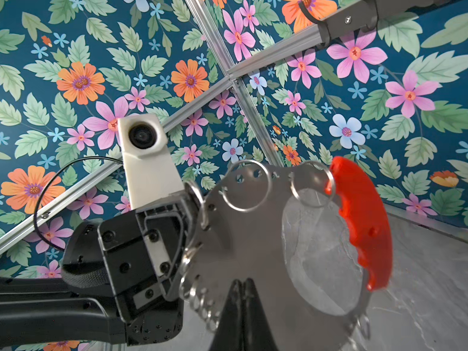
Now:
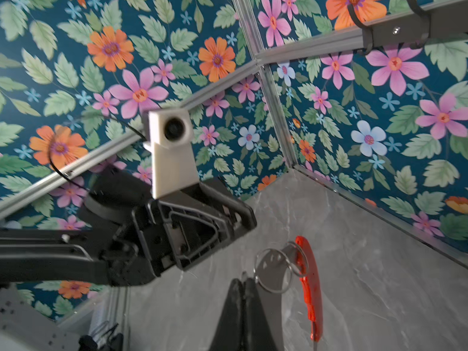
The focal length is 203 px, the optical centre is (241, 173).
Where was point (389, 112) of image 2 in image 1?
[360, 100]
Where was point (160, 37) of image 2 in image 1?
[130, 66]
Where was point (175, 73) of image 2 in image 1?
[150, 98]
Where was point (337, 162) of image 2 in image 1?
[322, 161]
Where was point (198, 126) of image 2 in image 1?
[179, 147]
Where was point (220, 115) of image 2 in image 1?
[200, 133]
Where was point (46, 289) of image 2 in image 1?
[29, 350]
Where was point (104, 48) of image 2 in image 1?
[74, 83]
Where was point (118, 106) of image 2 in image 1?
[93, 138]
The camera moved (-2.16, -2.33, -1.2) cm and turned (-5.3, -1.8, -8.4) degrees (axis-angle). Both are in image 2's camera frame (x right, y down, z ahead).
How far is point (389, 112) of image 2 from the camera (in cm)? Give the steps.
In image 1: (360, 100)
Lens distortion: small, but non-square pixels can throw off triangulation
Depth by eye ≈ 39.6 cm
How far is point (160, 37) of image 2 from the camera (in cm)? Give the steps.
In image 1: (130, 66)
Lens distortion: small, but non-square pixels can throw off triangulation
Depth by eye ≈ 55.8 cm
